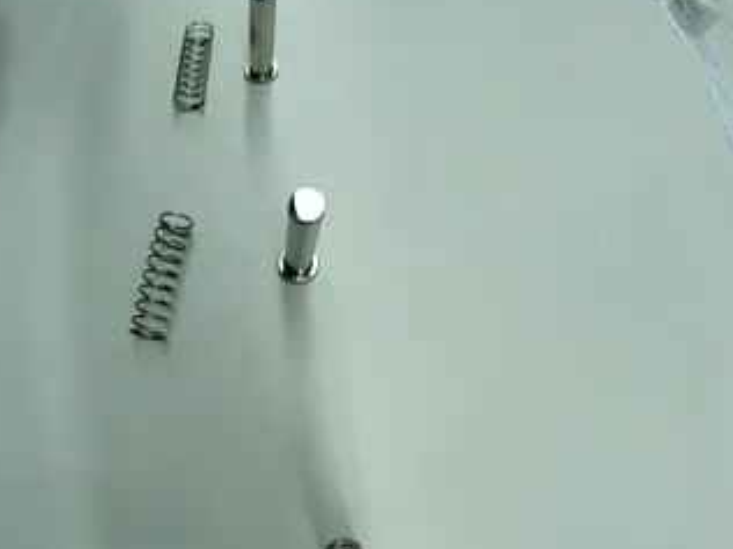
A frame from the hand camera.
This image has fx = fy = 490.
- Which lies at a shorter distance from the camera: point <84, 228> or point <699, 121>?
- Point <84, 228>.
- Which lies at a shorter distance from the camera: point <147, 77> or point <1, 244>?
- Point <1, 244>.
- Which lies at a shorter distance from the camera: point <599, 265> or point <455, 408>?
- Point <455, 408>.
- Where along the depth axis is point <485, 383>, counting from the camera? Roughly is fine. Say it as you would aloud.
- Twenty centimetres.
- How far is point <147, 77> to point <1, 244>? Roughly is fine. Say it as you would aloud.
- Eleven centimetres.
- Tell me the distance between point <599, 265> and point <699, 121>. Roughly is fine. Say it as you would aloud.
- Eighteen centimetres.
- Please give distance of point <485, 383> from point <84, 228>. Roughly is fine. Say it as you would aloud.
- Nineteen centimetres.
